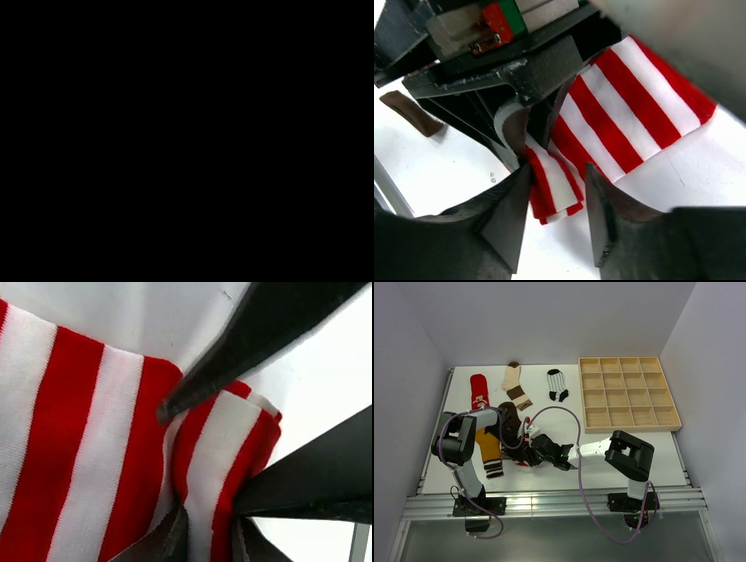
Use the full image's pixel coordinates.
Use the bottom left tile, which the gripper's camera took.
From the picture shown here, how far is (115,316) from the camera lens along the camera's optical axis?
5.53 inches

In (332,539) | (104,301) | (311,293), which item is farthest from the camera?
(332,539)

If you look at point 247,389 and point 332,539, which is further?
point 332,539

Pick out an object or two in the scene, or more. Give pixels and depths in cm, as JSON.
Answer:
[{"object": "red-white striped sock", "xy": [27, 439], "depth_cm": 12.0}]

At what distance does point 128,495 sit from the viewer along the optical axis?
13.4 centimetres

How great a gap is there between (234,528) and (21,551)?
0.213 ft

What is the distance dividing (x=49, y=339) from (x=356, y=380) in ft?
0.531

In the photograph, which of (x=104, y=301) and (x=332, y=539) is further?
(x=332, y=539)

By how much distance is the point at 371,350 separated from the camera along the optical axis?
0.218m

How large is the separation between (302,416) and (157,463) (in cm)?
8.8

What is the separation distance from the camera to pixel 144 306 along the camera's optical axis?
0.479 feet

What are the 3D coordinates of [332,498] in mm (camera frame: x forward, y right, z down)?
(92, 36, 19)

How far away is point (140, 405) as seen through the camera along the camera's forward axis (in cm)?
13.6

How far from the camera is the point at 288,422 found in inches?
7.38

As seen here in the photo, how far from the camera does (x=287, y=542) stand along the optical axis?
19.3 cm

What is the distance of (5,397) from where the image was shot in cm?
11.7

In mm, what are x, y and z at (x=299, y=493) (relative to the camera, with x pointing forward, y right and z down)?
(103, 31, 19)

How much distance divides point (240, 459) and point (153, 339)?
2.20 inches
